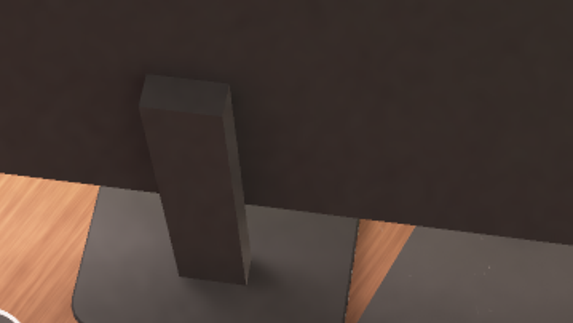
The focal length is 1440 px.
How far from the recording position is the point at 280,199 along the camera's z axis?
3.538 feet

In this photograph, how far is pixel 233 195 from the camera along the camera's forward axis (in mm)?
1027

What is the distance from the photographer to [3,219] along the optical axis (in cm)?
121.2

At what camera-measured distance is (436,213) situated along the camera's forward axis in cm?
105.9

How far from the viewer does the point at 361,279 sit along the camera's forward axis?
117.5 cm

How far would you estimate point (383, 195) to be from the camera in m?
1.047

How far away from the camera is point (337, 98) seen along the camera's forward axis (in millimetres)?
937

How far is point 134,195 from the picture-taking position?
1207 millimetres
